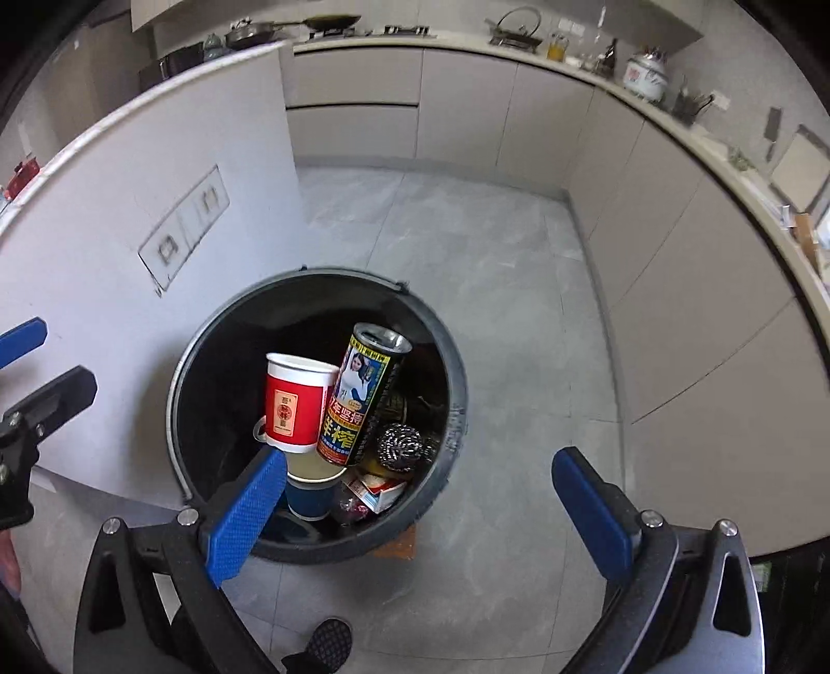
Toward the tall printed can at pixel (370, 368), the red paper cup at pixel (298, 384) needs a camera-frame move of 62mm right, 14mm up and 1mm back.
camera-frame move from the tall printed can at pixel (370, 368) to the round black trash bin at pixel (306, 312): 70mm left, 53mm up and 41mm forward
